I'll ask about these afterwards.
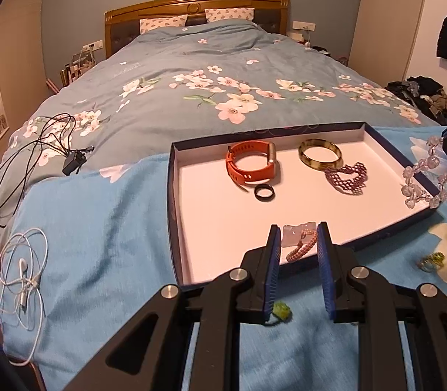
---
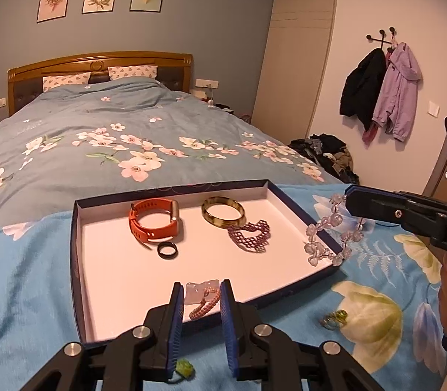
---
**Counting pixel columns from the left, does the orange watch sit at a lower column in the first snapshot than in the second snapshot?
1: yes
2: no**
2

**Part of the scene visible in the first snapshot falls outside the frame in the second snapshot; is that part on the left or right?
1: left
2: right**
1

